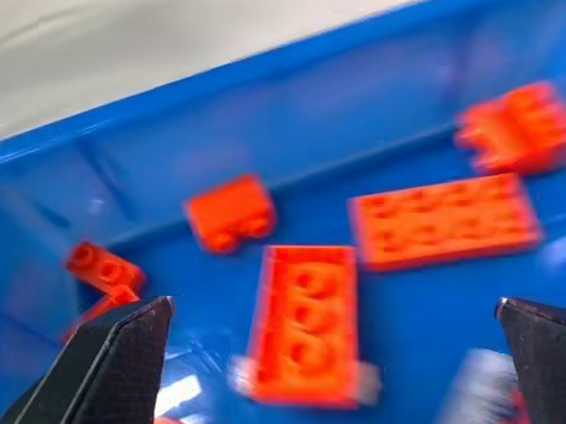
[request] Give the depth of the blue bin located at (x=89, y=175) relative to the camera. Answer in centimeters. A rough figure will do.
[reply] Somewhere near 18 cm.
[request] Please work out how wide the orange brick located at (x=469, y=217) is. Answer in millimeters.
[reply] 30 mm wide.
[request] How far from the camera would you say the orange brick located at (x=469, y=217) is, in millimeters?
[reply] Depth: 177 mm.
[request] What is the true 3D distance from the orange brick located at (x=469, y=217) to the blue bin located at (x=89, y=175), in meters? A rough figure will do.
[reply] Somewhere around 0.14 m.
